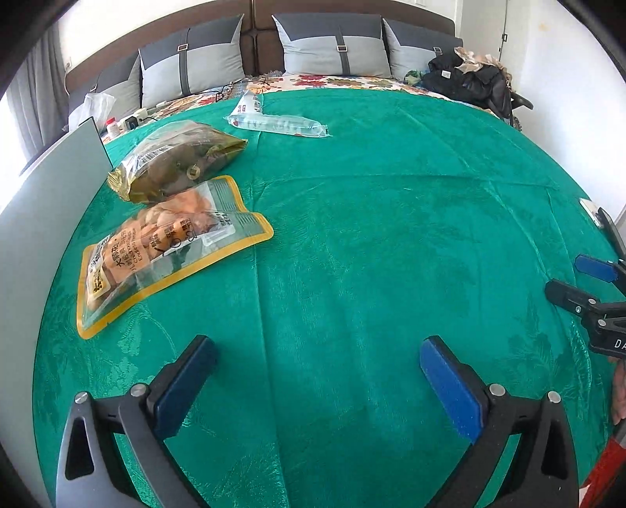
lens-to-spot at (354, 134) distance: 0.248 metres
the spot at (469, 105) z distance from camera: 0.750 metres
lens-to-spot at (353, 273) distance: 0.133 metres
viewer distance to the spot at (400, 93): 0.418 metres
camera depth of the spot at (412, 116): 0.311 metres
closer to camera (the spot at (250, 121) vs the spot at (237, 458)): The spot at (237, 458)
